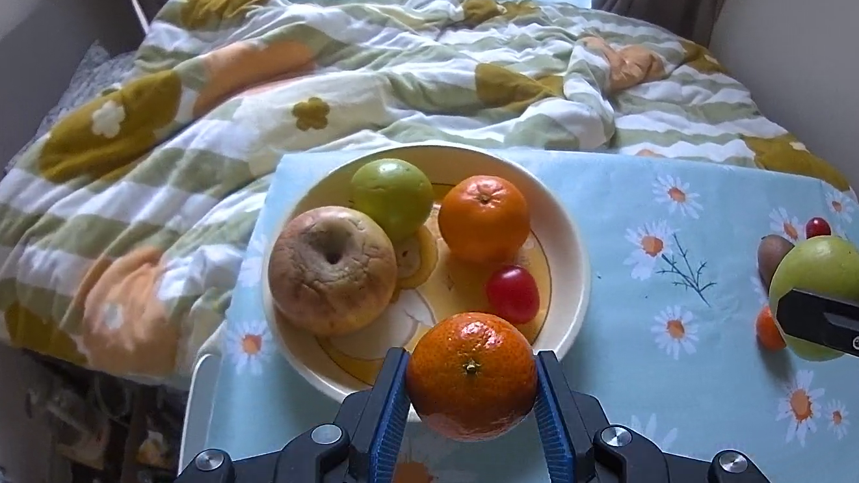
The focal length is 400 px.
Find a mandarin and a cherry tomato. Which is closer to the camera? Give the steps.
Mandarin: at (473, 366), depth ≈ 9.6 cm
Cherry tomato: at (513, 296), depth ≈ 22.8 cm
Depths: 9.6 < 22.8
Answer: mandarin
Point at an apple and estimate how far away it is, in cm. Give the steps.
Pixel: (390, 190)
Edges: (361, 166), (424, 221)
Apparent span = sqrt((424 - 361)^2 + (221 - 166)^2) = 84 px
Physical span ≈ 5.4 cm
Distance from the camera = focal length * physical span / apparent span = 400 * 5.4 / 84 = 25.7 cm
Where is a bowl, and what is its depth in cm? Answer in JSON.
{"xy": [339, 366], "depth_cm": 21.6}
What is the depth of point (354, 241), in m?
0.201
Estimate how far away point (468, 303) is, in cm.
24.9
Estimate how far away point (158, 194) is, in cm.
50.4
